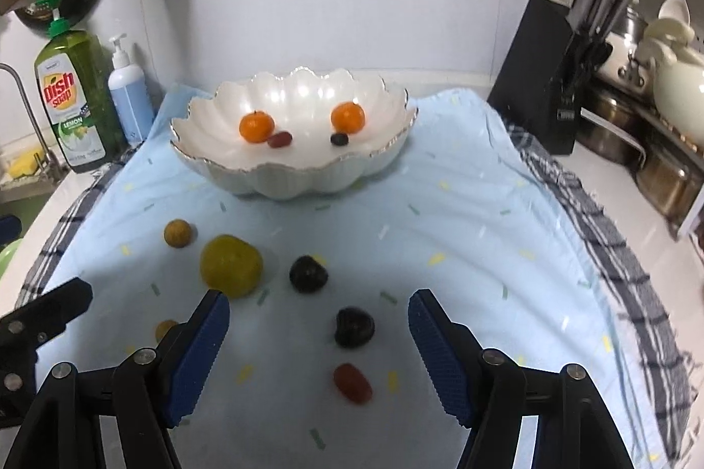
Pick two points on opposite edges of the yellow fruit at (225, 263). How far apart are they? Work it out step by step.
True size ≈ 4.8 cm
Opposite edges: (202, 252), (260, 281)
Apparent size = √((260 - 202)² + (281 - 252)²) = 65 px
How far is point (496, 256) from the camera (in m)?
0.242
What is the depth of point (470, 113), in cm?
42.7
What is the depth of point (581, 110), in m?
0.345
